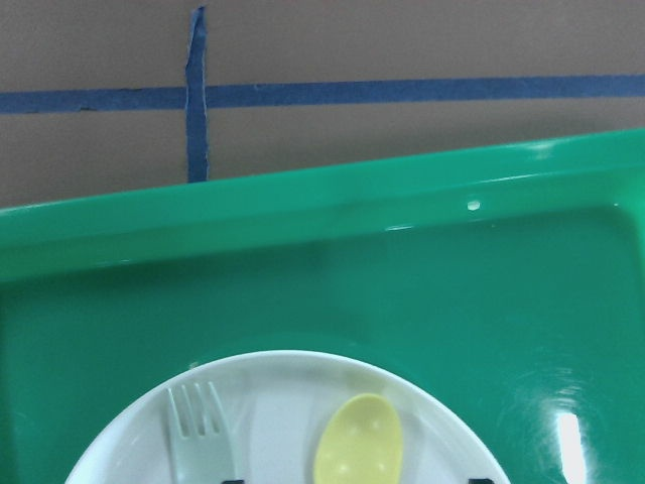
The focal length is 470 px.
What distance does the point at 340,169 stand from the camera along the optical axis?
0.166 m

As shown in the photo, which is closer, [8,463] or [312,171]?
[312,171]

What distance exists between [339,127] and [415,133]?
0.033 m

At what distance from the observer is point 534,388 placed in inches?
7.61

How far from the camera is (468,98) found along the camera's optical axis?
203 millimetres

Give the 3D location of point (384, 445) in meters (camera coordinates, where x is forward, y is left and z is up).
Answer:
(0.182, -0.024, -0.078)

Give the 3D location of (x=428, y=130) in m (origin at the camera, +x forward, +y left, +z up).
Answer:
(0.202, -0.046, 0.049)

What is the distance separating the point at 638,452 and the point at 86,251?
0.238 meters

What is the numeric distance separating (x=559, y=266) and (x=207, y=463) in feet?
0.538

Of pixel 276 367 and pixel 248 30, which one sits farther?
pixel 248 30

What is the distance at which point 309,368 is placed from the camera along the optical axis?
179 mm

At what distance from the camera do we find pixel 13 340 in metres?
0.193

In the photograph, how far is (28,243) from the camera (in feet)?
0.544

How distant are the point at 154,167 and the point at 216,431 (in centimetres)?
11.2

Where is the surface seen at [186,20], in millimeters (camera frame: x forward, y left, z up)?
(203, 59, 97)

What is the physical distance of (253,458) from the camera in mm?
184

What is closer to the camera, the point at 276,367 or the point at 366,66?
the point at 276,367

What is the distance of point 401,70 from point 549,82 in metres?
0.065

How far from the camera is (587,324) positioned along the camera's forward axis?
0.640ft

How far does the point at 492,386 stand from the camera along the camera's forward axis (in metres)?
0.193

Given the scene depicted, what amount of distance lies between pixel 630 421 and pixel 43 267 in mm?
248
